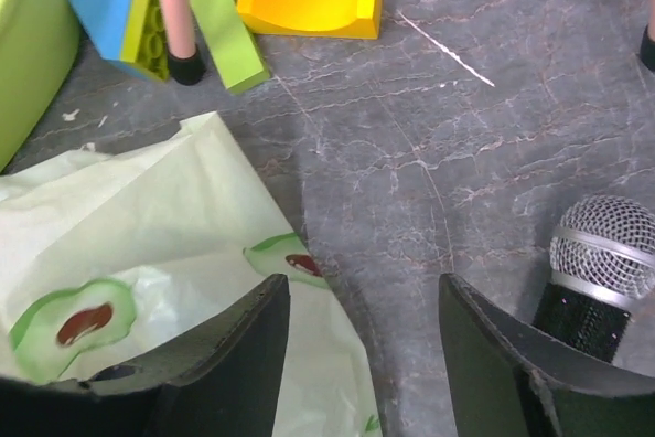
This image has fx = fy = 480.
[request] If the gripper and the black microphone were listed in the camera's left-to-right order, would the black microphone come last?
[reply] Yes
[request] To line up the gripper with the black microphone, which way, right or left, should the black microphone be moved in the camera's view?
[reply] Left
